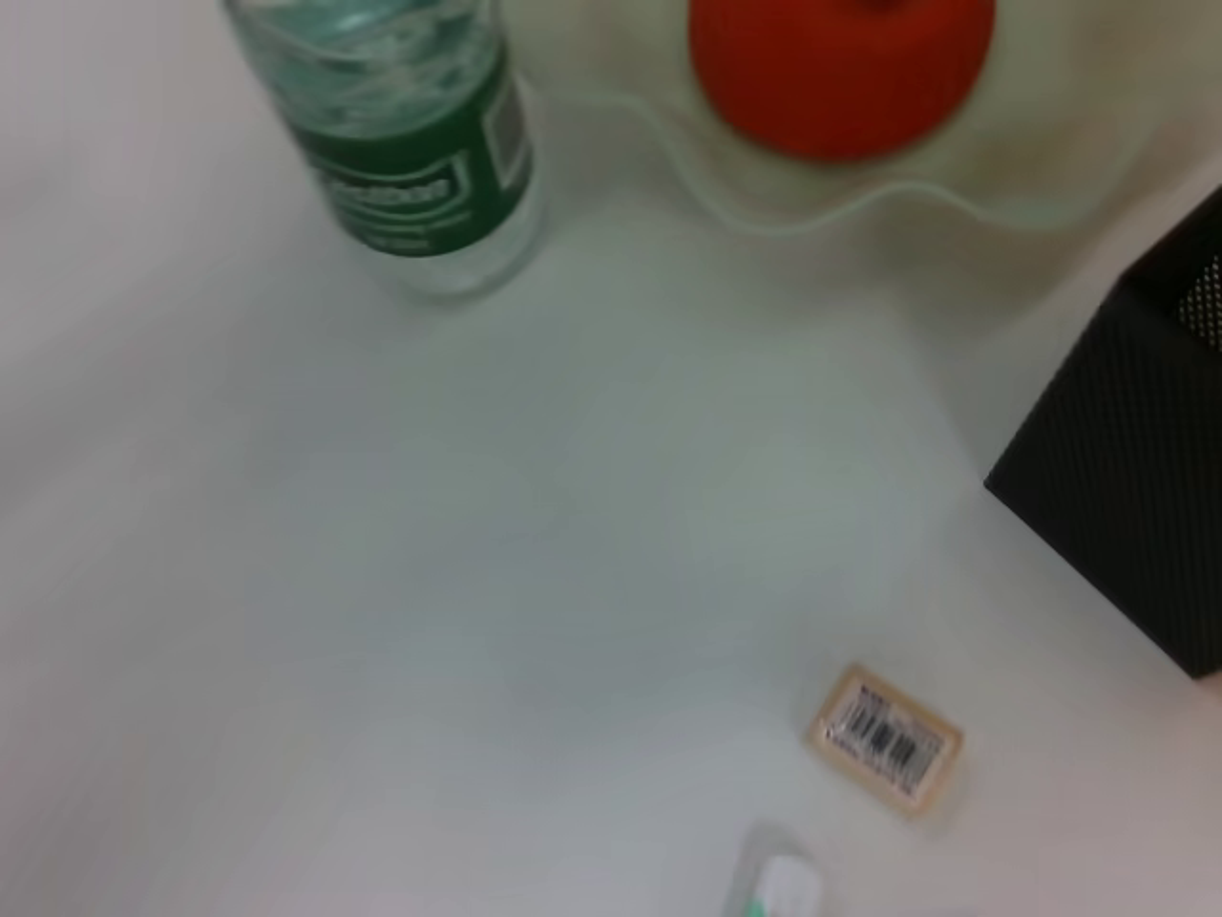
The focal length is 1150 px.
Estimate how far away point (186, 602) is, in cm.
30.9
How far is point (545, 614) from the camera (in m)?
0.301
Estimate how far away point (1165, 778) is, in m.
0.278
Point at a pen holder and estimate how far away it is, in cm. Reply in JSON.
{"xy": [1146, 480], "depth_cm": 24.2}
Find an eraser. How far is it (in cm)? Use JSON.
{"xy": [883, 734], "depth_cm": 28.3}
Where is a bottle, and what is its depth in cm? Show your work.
Position in the image: (411, 155)
Edge pixels: (305, 160), (526, 94)
Span in the image = √((526 − 305)² + (160 − 94)²) = 231 px
True span ≈ 5.8 cm
Depth = focal length × true span ÷ span in the image = 1150 × 5.8 ÷ 231 = 28.9 cm
